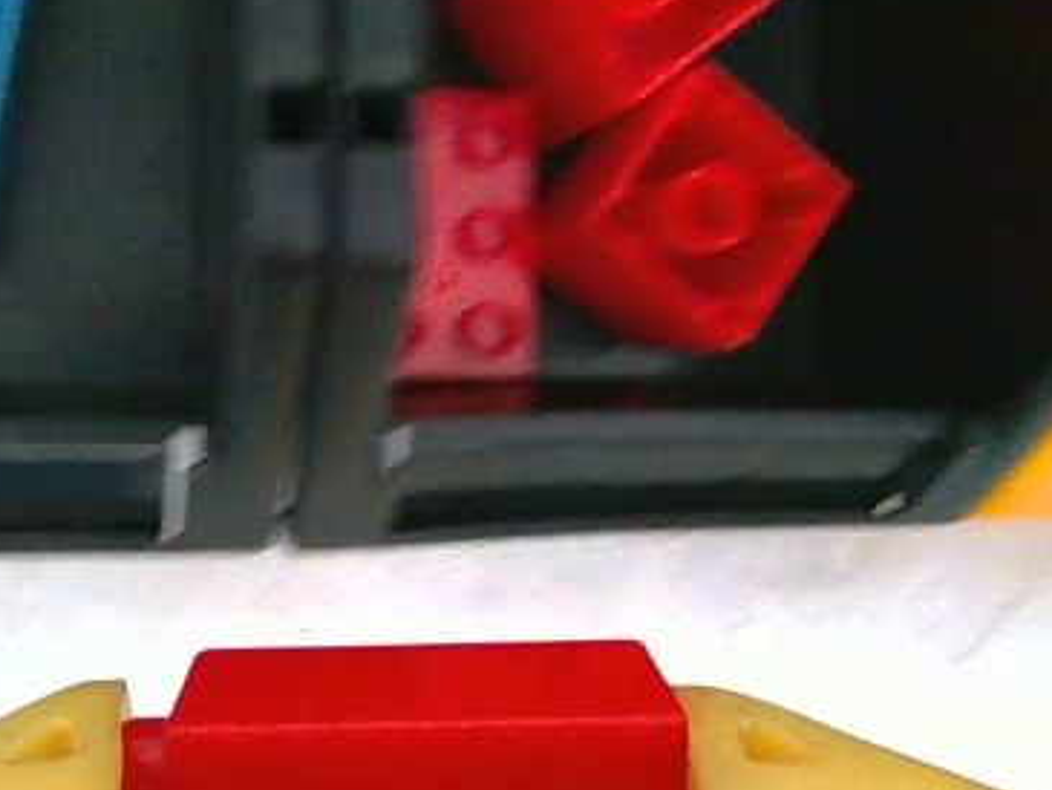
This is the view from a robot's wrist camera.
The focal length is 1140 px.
The red lego at (x=693, y=211) — how wide is it in reality?
[a] 38 mm [b] 61 mm
[a] 38 mm
Can you tell how far the red lego at (x=693, y=211) is from the camera?
[a] 373 mm [b] 83 mm [c] 176 mm
[c] 176 mm
